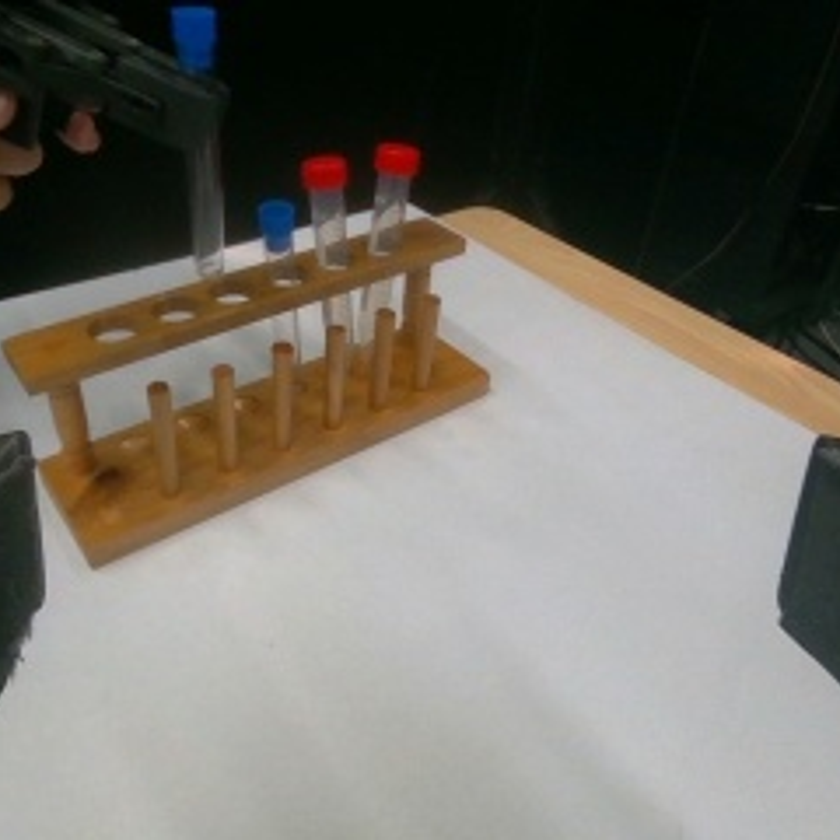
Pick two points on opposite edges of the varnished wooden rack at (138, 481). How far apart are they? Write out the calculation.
Physical span ≈ 19.5 cm
Opposite edges: (62, 448), (434, 335)
Apparent span = √((434 - 62)² + (448 - 335)²) = 389 px
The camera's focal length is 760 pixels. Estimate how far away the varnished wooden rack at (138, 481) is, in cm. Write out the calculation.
Depth = focal length × physical span / apparent span = 760 × 19.5 / 389 = 38.1 cm
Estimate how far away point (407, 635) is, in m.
0.310
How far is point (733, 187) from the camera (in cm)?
141.3
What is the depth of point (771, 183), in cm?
137.6
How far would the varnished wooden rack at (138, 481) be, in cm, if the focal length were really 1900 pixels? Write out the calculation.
Depth = focal length × physical span / apparent span = 1900 × 19.5 / 389 = 95.2 cm
